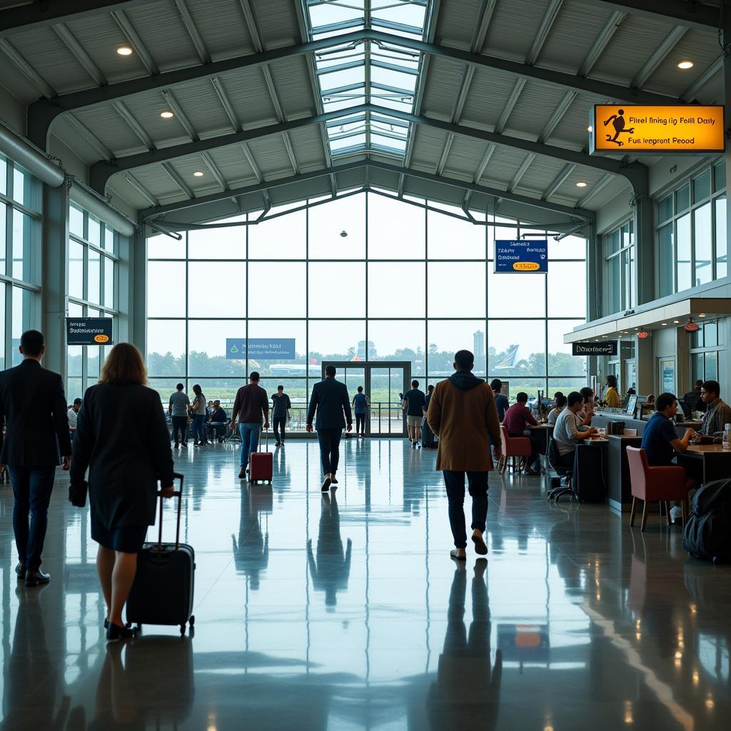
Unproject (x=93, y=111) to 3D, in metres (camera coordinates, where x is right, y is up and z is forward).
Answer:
(-5.19, 4.86, 15.34)

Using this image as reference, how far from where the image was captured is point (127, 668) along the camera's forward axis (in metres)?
3.73

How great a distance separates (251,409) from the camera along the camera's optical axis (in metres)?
11.2

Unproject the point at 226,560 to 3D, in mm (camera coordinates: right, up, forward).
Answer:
(-1053, -1481, 6094)

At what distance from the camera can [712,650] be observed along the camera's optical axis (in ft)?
13.1

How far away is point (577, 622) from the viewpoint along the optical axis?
177 inches

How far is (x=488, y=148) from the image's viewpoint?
1925 centimetres

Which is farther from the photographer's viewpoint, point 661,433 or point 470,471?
point 661,433

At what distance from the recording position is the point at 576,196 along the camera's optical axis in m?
21.7

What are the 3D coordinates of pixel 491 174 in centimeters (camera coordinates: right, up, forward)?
(332, 502, 2114)

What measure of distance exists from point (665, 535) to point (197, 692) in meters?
5.09

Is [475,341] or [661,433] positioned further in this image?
[475,341]

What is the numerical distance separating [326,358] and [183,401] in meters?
6.10

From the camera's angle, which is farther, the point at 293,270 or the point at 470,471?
the point at 293,270

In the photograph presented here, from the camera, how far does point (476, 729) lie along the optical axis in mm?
3062

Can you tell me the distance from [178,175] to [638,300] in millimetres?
11574

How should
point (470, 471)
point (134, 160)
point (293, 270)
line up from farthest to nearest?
point (293, 270), point (134, 160), point (470, 471)

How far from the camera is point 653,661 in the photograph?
3834 mm

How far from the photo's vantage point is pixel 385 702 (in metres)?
3.35

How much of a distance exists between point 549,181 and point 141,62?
11046mm

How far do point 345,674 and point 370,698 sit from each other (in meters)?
0.30

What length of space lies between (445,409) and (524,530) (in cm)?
196

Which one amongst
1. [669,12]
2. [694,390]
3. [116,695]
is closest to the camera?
[116,695]
